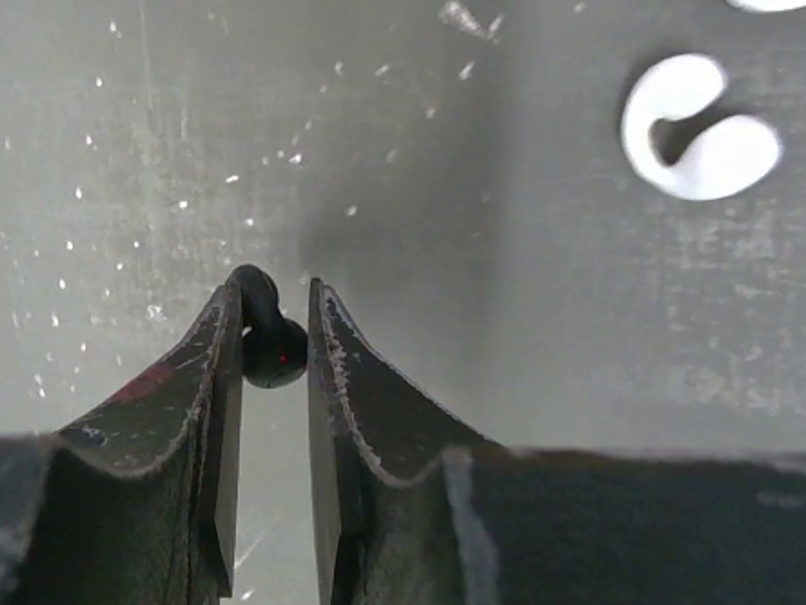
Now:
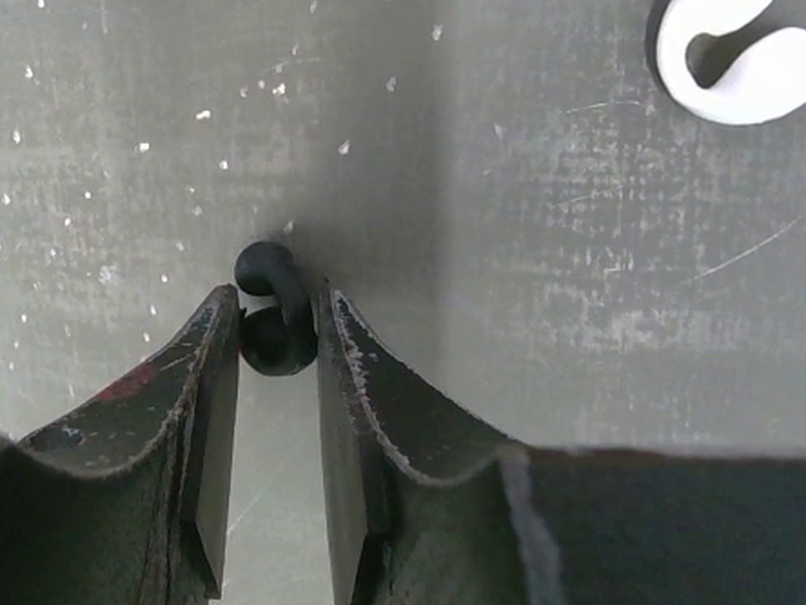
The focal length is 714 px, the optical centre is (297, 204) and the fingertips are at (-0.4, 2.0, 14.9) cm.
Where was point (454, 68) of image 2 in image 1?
[446, 142]
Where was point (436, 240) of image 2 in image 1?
[432, 295]
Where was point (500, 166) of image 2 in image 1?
[488, 230]
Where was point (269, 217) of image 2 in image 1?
[287, 267]
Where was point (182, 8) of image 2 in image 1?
[214, 88]
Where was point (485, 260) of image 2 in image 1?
[476, 316]
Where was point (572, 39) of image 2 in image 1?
[550, 119]
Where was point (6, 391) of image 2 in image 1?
[68, 409]
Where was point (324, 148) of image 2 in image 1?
[333, 210]
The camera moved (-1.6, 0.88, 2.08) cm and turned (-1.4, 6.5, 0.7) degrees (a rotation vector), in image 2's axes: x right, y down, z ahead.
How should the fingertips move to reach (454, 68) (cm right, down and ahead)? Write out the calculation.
Match in image 1: (446, 142)
Lens distortion: small
With the camera's turn undone = (446, 142) rotated by (1.4, -6.5, -0.7) degrees = (362, 124)
Disparity in x = 362 - 454 = -92 px
Pixels from centre = 362 - 297 = 65 px
Depth = (focal length * move right - pixels from centre * move ahead) / disparity = (714 * (-1.6) - 65 * 2.08) / (-92) = (-1142.4 - 135.2) / (-92) = -1277.6 / (-92) = 13.9 cm
Right of the camera = (x - centre x) * depth / focal length = (454 - 297) * 13.9 / 714 = 3.1 cm
Down from the camera = (y - centre y) * depth / focal length = (68 - 204) * 13.9 / 714 = -2.6 cm
From the fingertips = (right, down, depth) - fingertips = (3.1, -2.6, 13.9) - (-0.4, 2.0, 14.9) = (3.5, -4.6, -1.0) cm
Is that point where the fingertips would close? no
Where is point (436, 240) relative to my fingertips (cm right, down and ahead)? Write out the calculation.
Match in image 1: (432, 295)
Lens distortion: small
With the camera's turn undone = (432, 295) rotated by (1.4, -6.5, -0.7) degrees = (350, 275)
Disparity in x = 350 - 436 = -86 px
Pixels from centre = 350 - 297 = 53 px
Depth = (focal length * move right - pixels from centre * move ahead) / disparity = (714 * (-1.6) - 53 * 2.08) / (-86) = (-1142.4 - 110.24) / (-86) = -1252.64 / (-86) = 14.6 cm
Right of the camera = (x - centre x) * depth / focal length = (436 - 297) * 14.6 / 714 = 2.8 cm
Down from the camera = (y - centre y) * depth / focal length = (240 - 204) * 14.6 / 714 = 0.7 cm
From the fingertips = (right, down, depth) - fingertips = (2.8, 0.7, 14.6) - (-0.4, 2.0, 14.9) = (3.2, -1.3, -0.3) cm
Is that point where the fingertips would close? maybe
